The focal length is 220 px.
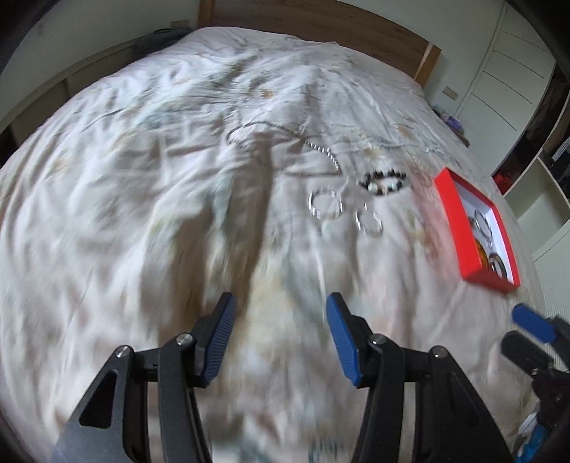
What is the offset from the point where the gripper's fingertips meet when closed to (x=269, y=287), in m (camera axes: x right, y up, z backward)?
(-0.011, -0.006, -0.050)

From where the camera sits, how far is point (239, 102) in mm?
344

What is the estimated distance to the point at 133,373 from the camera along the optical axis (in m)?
0.055

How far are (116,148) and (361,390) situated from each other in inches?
14.74

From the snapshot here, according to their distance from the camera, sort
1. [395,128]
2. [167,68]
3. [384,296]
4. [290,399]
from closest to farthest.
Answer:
[290,399], [384,296], [395,128], [167,68]

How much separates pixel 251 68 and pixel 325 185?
530 mm

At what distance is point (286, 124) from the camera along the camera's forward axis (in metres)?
0.285

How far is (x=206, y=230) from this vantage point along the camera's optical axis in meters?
0.180

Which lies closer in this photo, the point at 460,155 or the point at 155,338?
the point at 155,338

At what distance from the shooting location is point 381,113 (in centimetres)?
47.1

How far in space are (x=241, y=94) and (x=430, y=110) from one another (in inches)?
44.09

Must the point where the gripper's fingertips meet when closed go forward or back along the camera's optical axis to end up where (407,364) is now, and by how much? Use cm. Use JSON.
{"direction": "back", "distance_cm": 6.7}

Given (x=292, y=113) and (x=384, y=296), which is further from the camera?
(x=292, y=113)

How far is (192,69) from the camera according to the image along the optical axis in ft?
1.505

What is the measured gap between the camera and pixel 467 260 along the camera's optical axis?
0.222m

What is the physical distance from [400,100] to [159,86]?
0.909 meters

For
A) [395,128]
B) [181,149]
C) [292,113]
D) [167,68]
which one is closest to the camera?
[181,149]

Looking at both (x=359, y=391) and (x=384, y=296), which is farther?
(x=384, y=296)

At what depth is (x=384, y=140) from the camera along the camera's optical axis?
0.377m

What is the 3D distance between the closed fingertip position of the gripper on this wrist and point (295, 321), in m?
0.048

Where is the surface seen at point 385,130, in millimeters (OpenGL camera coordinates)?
(232, 245, -410)

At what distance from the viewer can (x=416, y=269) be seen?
0.223 meters

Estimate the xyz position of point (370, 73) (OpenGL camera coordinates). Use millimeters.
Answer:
(488, 922, -877)

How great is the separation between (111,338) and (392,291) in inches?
9.87

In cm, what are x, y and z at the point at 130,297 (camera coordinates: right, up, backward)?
(-10.8, -4.1, -12.5)

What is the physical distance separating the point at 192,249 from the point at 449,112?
2.377 metres

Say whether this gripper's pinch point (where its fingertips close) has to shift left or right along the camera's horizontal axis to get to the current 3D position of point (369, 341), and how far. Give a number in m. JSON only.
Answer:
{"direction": "right", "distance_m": 0.035}
